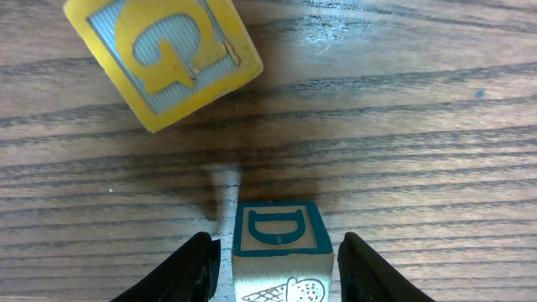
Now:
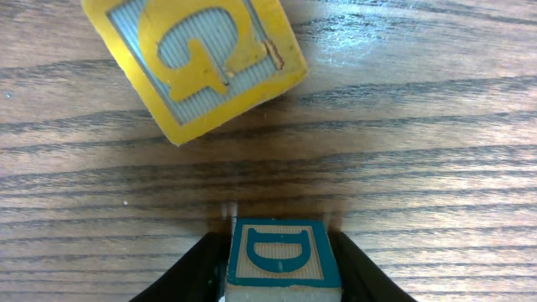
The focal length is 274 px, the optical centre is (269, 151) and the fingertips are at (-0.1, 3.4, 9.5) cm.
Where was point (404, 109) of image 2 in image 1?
[360, 100]
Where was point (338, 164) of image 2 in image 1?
[304, 151]
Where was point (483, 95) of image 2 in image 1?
[429, 86]
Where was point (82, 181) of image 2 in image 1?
[69, 171]
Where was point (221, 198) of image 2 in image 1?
[200, 184]
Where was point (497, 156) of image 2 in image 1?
[444, 140]
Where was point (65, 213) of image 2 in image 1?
[53, 201]
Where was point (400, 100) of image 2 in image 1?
[357, 91]
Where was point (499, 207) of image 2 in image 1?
[448, 186]
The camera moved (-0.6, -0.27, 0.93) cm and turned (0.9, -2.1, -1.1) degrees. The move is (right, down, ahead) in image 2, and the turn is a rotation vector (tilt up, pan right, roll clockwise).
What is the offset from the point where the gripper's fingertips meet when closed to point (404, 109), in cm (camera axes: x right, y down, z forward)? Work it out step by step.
Same point in image 1: (360, 100)
Lens distortion: small
Corrected for the turn = (360, 100) rotated by (-0.9, 2.1, 1.1) degrees = (372, 106)
Parallax in x = 372 - 404 = -32 px
Pixels from centre = 372 - 269 = 103 px
Depth = (focal length * move right - pixels from centre * move ahead) / parallax = (274 * (-0.6) - 103 * 0.93) / (-32) = (-164.4 - 95.79) / (-32) = -260.19 / (-32) = 8.1 cm
Right of the camera = (x - centre x) * depth / focal length = (404 - 269) * 8.1 / 274 = 4.0 cm
Down from the camera = (y - centre y) * depth / focal length = (109 - 151) * 8.1 / 274 = -1.2 cm
Offset = (right, down, depth) - fingertips = (4.0, -1.2, 8.1) - (-0.1, 3.4, 9.5) = (4.1, -4.6, -1.4) cm
Would closing now pinch that exact spot? no
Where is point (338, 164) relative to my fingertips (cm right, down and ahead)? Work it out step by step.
Same point in image 1: (304, 151)
Lens distortion: small
Corrected for the turn = (304, 151) rotated by (-0.9, 2.1, 1.1) degrees = (314, 156)
Parallax in x = 314 - 338 = -24 px
Pixels from centre = 314 - 269 = 45 px
Depth = (focal length * move right - pixels from centre * move ahead) / parallax = (274 * (-0.6) - 45 * 0.93) / (-24) = (-164.4 - 41.85) / (-24) = -206.25 / (-24) = 8.6 cm
Right of the camera = (x - centre x) * depth / focal length = (338 - 269) * 8.6 / 274 = 2.2 cm
Down from the camera = (y - centre y) * depth / focal length = (164 - 151) * 8.6 / 274 = 0.4 cm
Offset = (right, down, depth) - fingertips = (2.2, 0.4, 8.6) - (-0.1, 3.4, 9.5) = (2.3, -3.0, -0.9) cm
Would closing now pinch that exact spot? no
